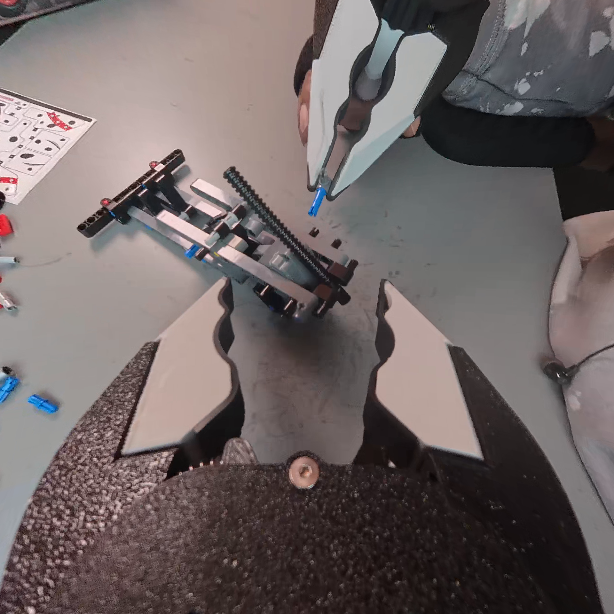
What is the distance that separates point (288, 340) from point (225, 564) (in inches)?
5.61

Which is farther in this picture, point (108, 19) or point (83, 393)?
point (108, 19)

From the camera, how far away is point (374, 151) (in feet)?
0.49

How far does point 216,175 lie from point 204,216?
0.178 ft

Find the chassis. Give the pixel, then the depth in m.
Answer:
(216, 232), 0.149 m

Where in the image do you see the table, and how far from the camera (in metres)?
(166, 83), 0.265 metres

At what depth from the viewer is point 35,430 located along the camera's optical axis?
15.1 cm

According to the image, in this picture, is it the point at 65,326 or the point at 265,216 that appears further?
the point at 65,326

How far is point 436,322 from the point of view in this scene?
19.5cm

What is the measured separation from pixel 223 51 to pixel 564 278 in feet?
1.35

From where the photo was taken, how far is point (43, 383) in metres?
0.16

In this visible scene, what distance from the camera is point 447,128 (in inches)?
9.82

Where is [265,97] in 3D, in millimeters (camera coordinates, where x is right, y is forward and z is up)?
(-44, 270, 220)

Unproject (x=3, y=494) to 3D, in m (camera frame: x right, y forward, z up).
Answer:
(-0.164, 0.139, -0.101)

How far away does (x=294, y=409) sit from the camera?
16.6 cm

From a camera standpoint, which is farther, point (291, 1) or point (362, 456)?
point (291, 1)

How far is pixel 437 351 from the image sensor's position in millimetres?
87

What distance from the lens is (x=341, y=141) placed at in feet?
0.84

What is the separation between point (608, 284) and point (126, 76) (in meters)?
0.46
